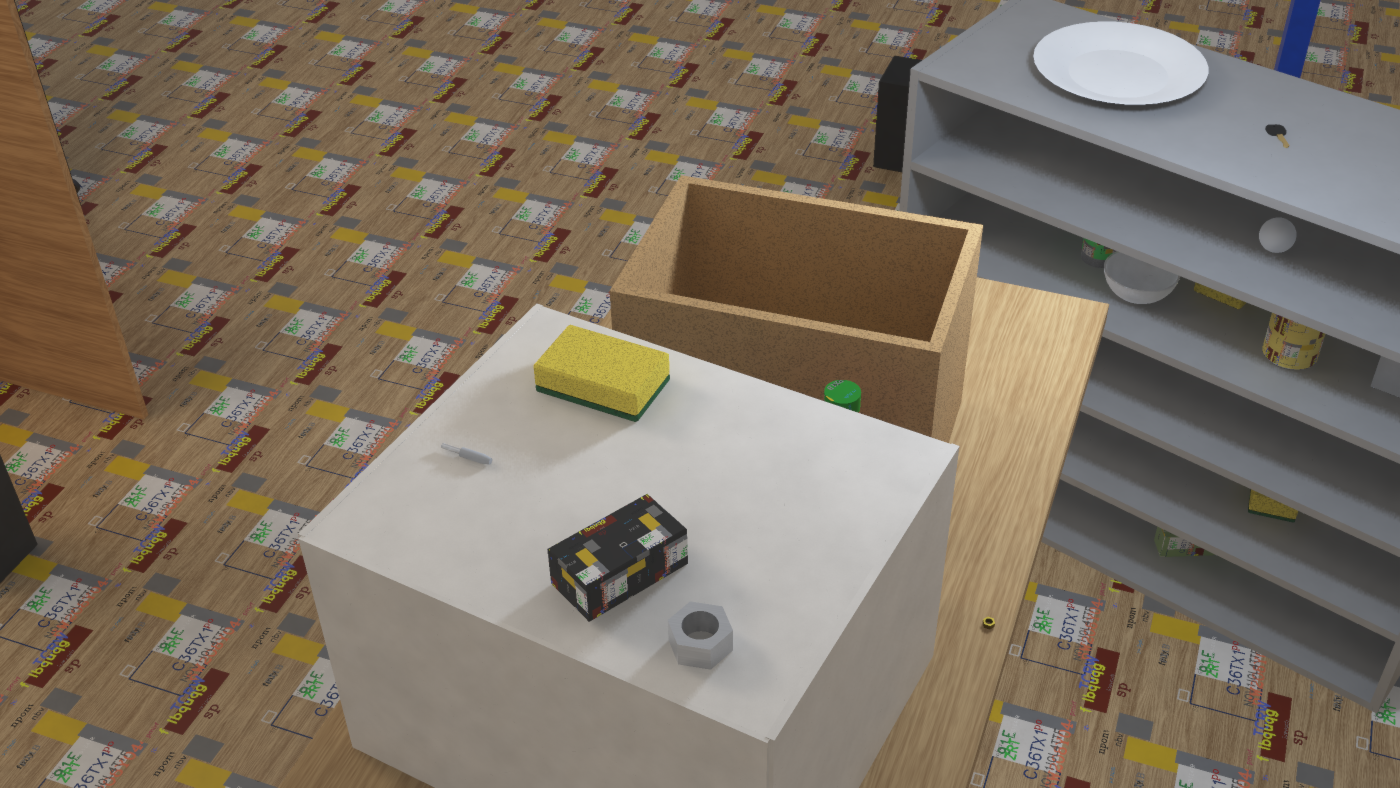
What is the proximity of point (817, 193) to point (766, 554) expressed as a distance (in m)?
2.29

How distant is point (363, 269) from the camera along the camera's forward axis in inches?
123.66

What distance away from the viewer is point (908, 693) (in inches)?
51.47

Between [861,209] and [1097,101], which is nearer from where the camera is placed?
[861,209]

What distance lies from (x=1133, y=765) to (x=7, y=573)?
5.805 ft

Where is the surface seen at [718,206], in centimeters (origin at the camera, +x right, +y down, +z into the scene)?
(1.8, -18.5, 153.3)

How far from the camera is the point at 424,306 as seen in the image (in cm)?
304.3

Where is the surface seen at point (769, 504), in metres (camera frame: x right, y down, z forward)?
(0.051, 0.081, 1.147)

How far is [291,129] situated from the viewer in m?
3.56

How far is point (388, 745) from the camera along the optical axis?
1.25 metres

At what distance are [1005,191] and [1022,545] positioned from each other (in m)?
0.90

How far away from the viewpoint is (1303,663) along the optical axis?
2317 millimetres

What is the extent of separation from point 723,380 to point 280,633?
138.7 cm

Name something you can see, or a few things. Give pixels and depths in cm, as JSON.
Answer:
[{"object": "plug", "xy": [469, 454], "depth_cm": 118.3}, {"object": "nut", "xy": [697, 648], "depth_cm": 101.8}]

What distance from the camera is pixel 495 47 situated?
151.51 inches

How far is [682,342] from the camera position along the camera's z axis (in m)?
1.41

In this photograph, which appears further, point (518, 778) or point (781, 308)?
point (781, 308)

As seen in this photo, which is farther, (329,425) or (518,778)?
(329,425)
